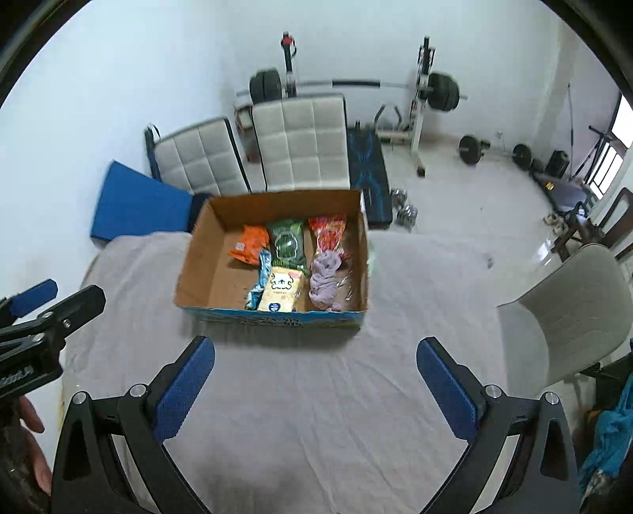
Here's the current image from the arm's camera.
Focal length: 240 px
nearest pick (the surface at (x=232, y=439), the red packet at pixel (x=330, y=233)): surface at (x=232, y=439)
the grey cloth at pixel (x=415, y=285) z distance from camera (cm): 48
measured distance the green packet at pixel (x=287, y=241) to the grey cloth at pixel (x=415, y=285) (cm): 29
